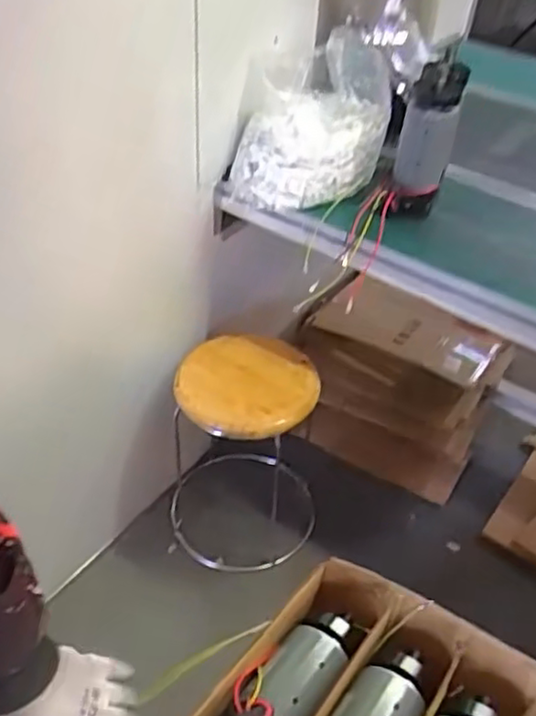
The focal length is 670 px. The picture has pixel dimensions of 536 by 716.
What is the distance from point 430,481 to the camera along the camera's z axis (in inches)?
65.00

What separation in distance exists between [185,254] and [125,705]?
33.49 inches

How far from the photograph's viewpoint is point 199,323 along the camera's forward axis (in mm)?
1342

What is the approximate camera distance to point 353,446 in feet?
5.69

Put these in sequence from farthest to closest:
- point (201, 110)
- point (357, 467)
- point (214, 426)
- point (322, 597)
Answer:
point (357, 467) > point (201, 110) > point (214, 426) > point (322, 597)

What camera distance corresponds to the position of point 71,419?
1.42 m

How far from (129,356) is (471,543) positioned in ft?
3.02

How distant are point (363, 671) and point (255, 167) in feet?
2.77

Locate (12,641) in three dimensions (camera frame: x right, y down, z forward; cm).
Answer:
(-18.5, 20.4, 45.9)

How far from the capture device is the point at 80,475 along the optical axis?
4.836 feet

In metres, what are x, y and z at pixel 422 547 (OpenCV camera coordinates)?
(0.376, 0.462, 1.606)

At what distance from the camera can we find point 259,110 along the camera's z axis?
1.27 m

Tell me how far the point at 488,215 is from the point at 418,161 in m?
0.21

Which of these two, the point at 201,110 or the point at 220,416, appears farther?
the point at 201,110

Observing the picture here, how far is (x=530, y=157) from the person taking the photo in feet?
4.67

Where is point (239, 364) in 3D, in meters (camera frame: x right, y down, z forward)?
(-0.059, 0.017, 1.365)

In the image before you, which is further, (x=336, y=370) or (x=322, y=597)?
(x=336, y=370)

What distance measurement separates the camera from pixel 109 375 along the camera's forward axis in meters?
1.39

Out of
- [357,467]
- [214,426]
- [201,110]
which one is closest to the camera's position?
[214,426]

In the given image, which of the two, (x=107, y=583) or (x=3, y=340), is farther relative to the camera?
(x=107, y=583)

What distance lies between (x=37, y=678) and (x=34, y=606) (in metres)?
0.05

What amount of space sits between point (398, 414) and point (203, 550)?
0.59 meters

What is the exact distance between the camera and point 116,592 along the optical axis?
1.48 meters
